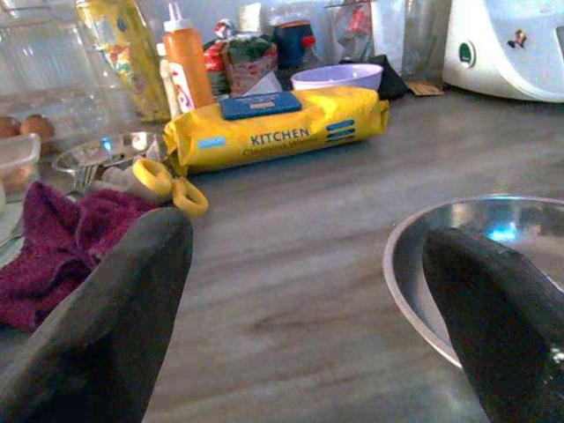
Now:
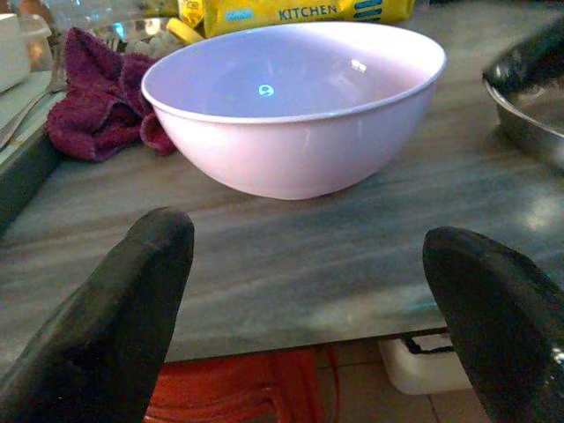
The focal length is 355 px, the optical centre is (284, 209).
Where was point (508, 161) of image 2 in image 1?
hidden
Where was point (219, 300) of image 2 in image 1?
out of view
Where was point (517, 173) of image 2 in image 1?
hidden
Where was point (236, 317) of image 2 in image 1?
out of view
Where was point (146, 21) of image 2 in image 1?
[133, 136]
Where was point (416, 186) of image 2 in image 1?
[363, 389]
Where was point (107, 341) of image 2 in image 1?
on the gripper
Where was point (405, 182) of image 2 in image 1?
[352, 382]
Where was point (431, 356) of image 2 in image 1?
out of view
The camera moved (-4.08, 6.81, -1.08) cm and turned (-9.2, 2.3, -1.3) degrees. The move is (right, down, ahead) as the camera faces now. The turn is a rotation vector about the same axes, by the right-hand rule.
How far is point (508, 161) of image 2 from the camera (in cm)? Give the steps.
Match in image 1: hidden, so can't triangulate
Estimated depth: about 19.2 cm
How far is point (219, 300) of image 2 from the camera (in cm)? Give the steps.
Match in image 1: out of view, so can't triangulate
Estimated depth: about 14.1 cm
